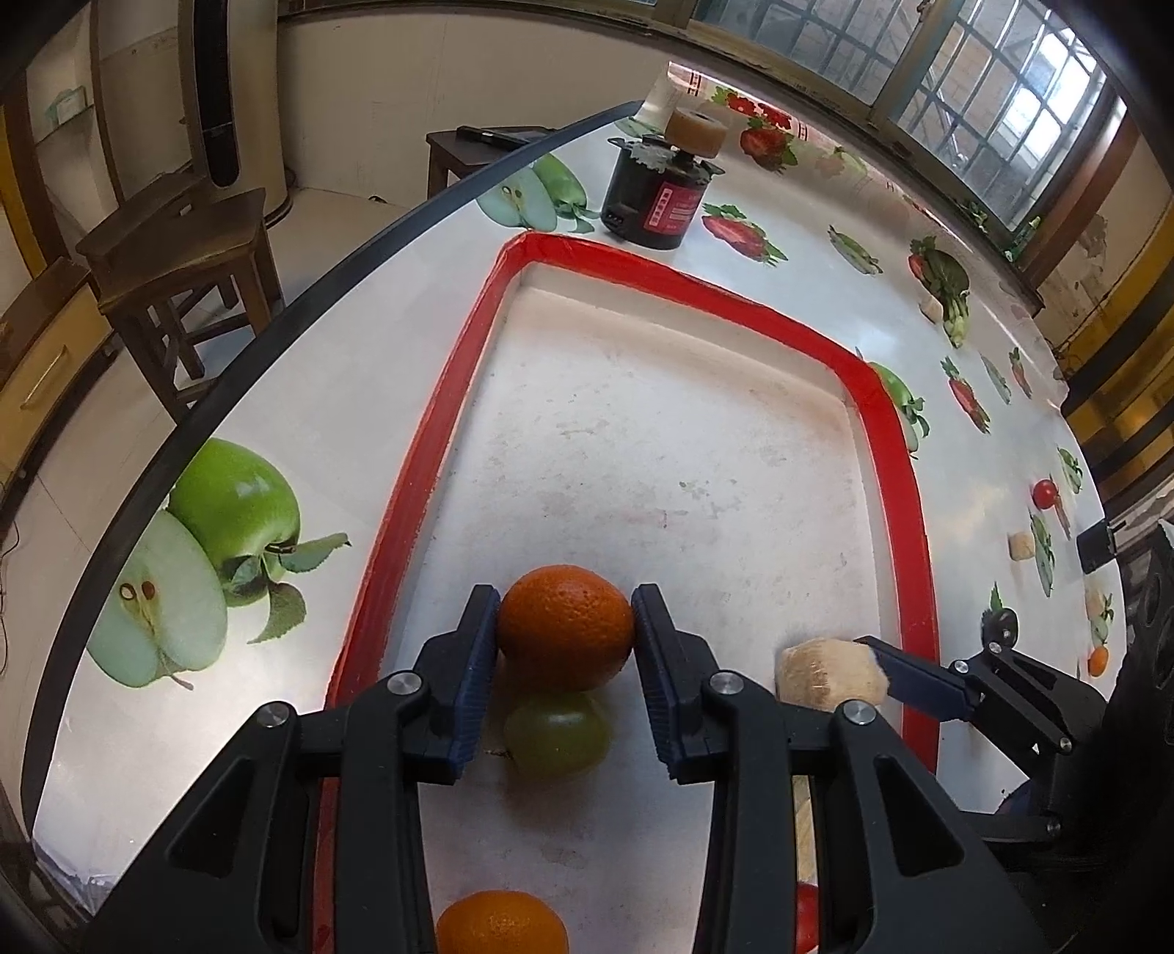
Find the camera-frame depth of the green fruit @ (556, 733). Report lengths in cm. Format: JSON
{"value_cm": 10.0}
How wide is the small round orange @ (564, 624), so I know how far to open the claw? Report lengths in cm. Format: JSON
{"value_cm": 3.5}
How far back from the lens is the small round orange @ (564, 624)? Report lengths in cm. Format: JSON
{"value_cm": 10.1}
